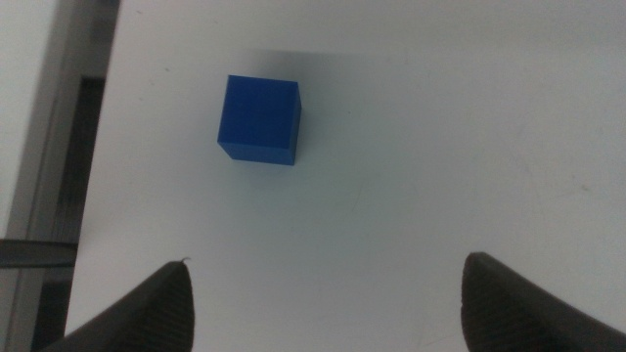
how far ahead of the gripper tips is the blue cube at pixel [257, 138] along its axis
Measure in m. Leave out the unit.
0.185

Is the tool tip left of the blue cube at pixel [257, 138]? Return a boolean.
false

